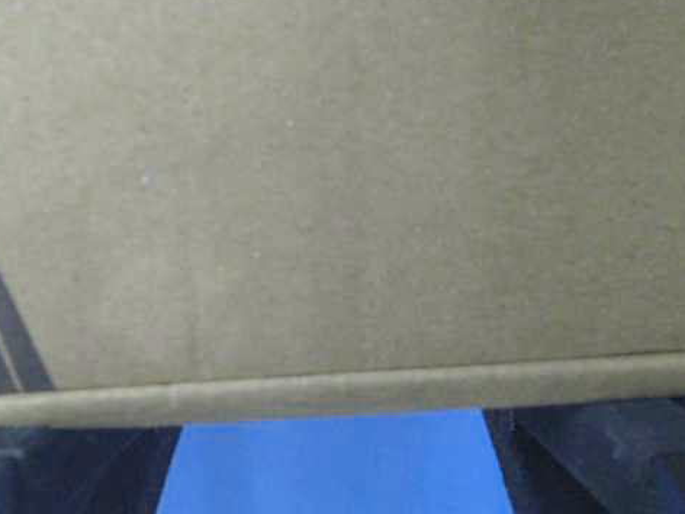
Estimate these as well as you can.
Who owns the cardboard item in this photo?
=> The photo doesn't show who owns it, so I can't tell.
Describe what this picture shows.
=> A large piece of plain brown cardboard fills most of the view, with a bright blue area and dark shapes along the bottom edge.
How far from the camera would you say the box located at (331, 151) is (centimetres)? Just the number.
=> 9.1
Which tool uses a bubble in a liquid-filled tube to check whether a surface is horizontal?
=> A spirit level
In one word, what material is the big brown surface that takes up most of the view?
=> Cardboard
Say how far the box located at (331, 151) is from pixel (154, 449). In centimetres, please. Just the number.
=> 7.1
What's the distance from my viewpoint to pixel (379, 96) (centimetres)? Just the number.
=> 8.9
